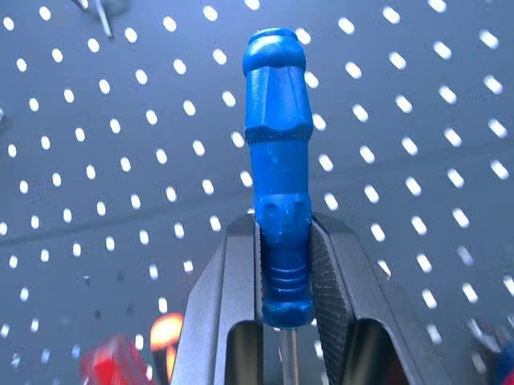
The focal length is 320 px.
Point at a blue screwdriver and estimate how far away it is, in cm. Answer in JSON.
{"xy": [279, 115], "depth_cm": 8.7}
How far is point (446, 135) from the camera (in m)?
0.177
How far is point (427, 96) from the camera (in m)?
0.177
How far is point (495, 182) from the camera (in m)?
0.174
